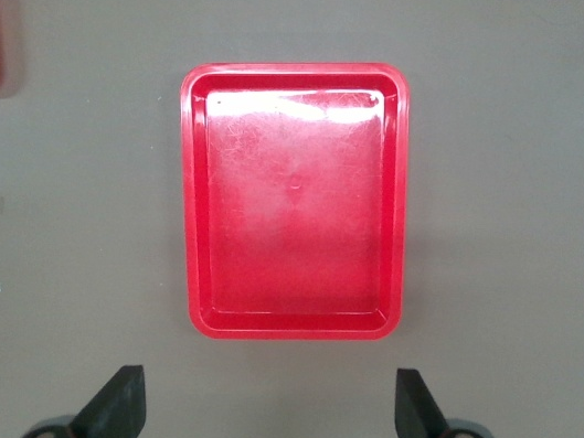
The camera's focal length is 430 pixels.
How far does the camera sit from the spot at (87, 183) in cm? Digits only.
54.5

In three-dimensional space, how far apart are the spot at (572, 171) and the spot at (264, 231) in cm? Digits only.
39.1

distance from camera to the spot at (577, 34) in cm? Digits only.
49.5

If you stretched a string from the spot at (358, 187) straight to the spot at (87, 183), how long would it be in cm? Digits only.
34.1

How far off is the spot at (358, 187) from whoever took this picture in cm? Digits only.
53.0

